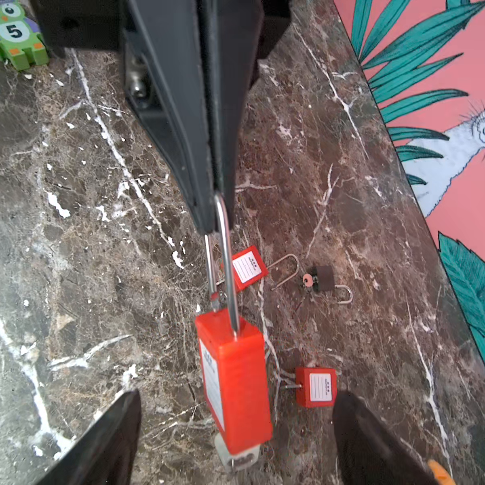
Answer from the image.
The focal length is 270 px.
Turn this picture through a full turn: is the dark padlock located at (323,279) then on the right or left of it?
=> right
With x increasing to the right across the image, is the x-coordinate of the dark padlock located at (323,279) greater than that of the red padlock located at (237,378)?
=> yes
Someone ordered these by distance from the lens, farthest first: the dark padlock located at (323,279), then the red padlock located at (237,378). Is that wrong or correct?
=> correct
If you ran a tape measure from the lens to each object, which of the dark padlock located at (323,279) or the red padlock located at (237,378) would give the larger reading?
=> the dark padlock
